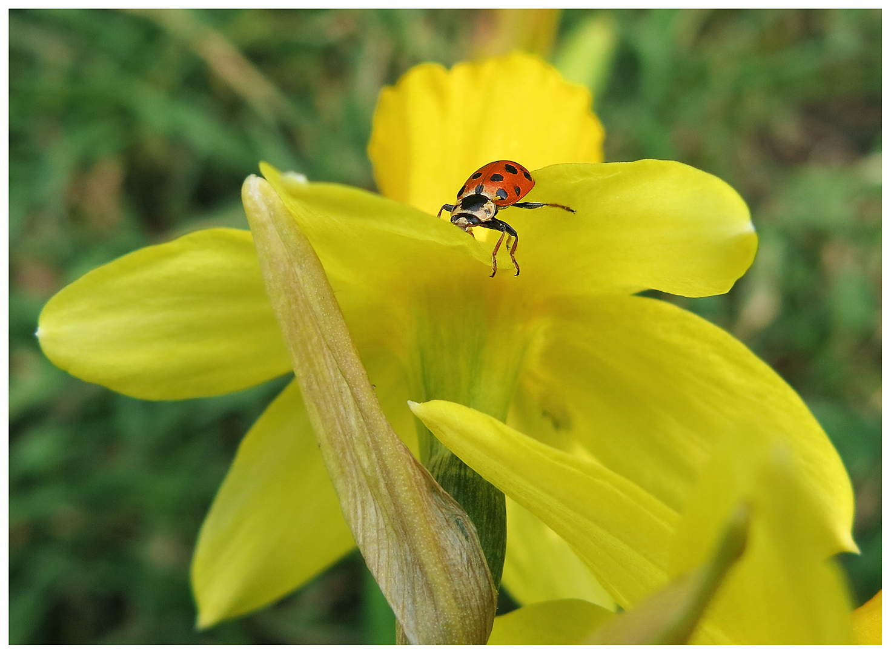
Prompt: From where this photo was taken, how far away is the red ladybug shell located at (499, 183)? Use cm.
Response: 8.6 centimeters.

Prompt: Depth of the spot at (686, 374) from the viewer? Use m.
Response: 0.090 meters.

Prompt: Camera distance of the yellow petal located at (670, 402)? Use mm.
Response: 93 millimeters.

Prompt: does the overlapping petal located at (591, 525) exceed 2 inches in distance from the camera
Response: Yes.

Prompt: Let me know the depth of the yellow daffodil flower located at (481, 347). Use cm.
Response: 9.2 centimeters.

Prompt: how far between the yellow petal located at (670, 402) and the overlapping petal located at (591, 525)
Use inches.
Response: 0.8 inches.

